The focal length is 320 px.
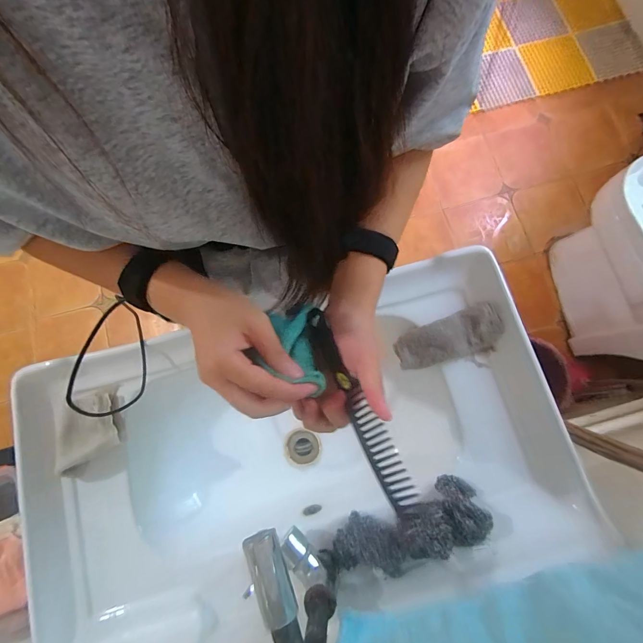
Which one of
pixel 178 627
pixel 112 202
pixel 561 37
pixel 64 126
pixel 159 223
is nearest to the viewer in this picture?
pixel 64 126

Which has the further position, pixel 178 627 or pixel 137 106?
pixel 178 627

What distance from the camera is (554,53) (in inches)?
52.81

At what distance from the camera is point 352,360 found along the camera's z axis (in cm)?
27.8

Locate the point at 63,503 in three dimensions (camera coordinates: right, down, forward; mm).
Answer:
(-393, 278, 493)

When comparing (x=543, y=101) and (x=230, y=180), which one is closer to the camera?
(x=230, y=180)

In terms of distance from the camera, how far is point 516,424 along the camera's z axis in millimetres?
505

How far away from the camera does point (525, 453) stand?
1.626ft

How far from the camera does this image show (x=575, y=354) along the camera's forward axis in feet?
4.194

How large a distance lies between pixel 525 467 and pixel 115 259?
613mm

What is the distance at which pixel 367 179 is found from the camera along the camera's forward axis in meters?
0.242

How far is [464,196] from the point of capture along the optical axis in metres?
1.382

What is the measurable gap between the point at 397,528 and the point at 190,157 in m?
0.531

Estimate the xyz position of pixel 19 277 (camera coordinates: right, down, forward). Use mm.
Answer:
(-1203, -177, 1290)

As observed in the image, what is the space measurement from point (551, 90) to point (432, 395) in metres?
1.548

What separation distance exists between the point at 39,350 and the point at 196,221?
4.640 feet

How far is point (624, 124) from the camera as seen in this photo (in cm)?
135.1

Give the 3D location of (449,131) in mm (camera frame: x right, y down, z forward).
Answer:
(113, -168, 286)

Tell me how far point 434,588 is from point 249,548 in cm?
31.7

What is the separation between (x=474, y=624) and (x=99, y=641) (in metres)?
0.511

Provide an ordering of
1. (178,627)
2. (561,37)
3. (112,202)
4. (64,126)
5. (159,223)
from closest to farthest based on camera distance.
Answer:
1. (64,126)
2. (112,202)
3. (159,223)
4. (178,627)
5. (561,37)

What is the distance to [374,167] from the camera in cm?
23.7

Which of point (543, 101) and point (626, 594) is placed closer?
point (626, 594)
